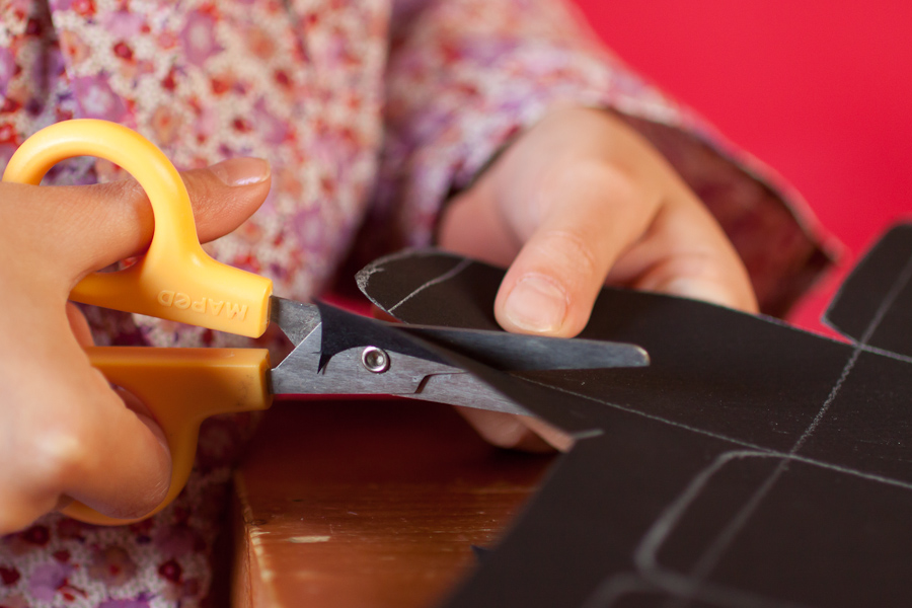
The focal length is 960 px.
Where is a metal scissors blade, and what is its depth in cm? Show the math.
Location: (419, 357)
Opposite edges: (273, 369), (647, 363)
Size in pixels = √((647 − 273)² + (369 − 363)²) = 374 px
True size ≈ 7.0 cm
Depth = focal length × true size ÷ size in pixels = 960 × 7.0 ÷ 374 = 18.0 cm
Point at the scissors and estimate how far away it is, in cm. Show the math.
Location: (251, 311)
Opposite edges: (3, 179), (647, 362)
Size in pixels = √((647 − 3)² + (362 − 179)²) = 669 px
True size ≈ 12.5 cm
Depth = focal length × true size ÷ size in pixels = 960 × 12.5 ÷ 669 = 17.9 cm
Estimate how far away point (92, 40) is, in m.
0.212
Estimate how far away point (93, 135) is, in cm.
17.1
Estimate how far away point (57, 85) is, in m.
0.213
